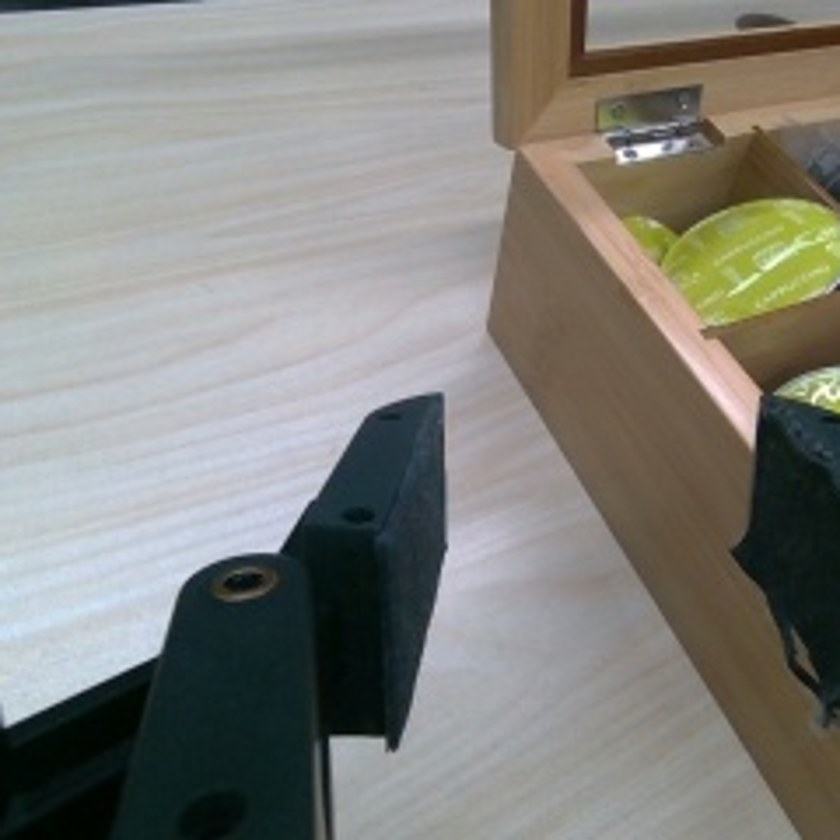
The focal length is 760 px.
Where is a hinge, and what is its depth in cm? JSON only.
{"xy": [652, 124], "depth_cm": 22.9}
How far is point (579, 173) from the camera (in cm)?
20.7
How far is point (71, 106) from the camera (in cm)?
30.9
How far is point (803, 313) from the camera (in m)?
0.189
